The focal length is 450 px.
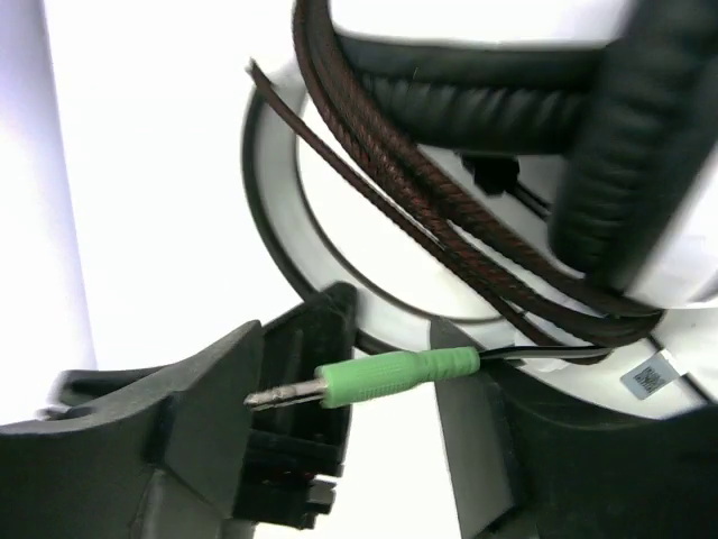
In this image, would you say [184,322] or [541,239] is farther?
[184,322]

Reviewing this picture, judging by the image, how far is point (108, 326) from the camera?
0.476m

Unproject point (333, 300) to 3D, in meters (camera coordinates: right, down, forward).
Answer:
(-0.013, 0.013, 0.205)

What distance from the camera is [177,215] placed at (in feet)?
1.200

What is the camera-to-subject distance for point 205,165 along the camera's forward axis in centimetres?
33.4

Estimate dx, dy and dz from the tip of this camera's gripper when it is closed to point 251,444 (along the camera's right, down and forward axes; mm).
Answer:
(-33, 40, 4)

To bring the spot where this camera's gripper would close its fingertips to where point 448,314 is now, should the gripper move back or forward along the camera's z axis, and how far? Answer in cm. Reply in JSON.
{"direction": "forward", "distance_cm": 6.2}

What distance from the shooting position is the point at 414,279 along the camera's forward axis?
0.222 m

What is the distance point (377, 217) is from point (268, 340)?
0.089 meters

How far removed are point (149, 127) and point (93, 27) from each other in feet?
0.531

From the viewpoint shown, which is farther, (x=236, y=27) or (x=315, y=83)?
(x=236, y=27)

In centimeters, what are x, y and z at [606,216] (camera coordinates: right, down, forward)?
(5.6, -1.3, 10.1)

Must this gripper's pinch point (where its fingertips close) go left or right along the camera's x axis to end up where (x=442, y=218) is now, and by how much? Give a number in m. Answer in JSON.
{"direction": "right", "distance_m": 0.028}

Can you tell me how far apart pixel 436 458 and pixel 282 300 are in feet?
0.442

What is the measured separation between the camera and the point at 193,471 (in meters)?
0.091

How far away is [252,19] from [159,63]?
0.419 feet

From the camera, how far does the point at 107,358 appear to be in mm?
483

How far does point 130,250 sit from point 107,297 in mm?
82

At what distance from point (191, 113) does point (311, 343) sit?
24.2 cm

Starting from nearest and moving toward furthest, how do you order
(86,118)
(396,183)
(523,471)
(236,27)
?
1. (523,471)
2. (396,183)
3. (236,27)
4. (86,118)

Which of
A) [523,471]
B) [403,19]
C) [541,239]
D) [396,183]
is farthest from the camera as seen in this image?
[403,19]

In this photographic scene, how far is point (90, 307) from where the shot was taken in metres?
0.506

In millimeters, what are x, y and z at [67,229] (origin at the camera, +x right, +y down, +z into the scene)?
(-378, -55, 565)

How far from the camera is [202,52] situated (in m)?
0.327

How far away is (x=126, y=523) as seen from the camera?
69mm

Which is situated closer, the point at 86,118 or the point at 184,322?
the point at 184,322

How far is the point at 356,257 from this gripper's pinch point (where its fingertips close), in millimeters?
99
